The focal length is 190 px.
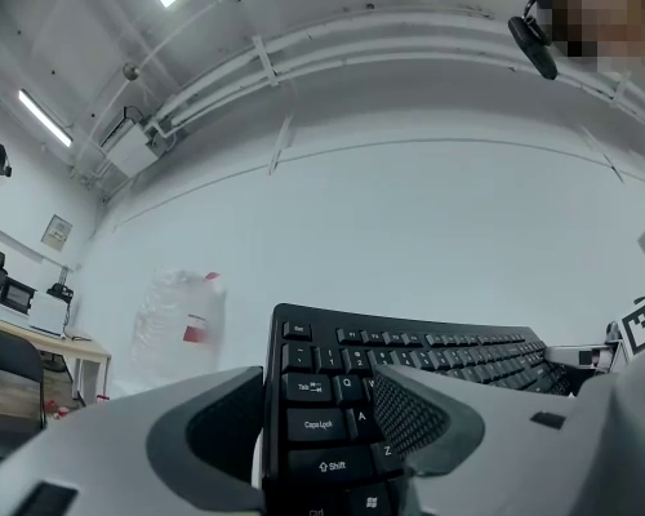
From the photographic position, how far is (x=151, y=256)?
1216 millimetres

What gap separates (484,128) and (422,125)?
0.401m

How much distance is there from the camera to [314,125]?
1342mm

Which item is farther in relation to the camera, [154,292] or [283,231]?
[283,231]

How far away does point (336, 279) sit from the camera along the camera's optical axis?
71.3 cm

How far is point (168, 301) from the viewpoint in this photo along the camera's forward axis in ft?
1.946

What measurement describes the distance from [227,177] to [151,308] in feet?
3.550

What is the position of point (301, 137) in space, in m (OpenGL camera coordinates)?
(-0.158, 0.886, -1.307)

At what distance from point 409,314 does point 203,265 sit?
40.16 inches

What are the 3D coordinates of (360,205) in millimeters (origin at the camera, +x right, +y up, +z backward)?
(166, 232, -836)

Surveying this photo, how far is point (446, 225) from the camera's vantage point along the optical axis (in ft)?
2.230

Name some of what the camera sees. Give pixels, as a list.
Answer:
- keyboard (327,421)

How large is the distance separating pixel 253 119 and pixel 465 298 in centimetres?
222.9

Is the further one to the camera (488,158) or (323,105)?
(323,105)

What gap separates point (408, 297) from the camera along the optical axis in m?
0.608

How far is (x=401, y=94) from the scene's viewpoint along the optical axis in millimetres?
1288

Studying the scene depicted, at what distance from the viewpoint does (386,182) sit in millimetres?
857

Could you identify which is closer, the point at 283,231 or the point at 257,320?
the point at 257,320
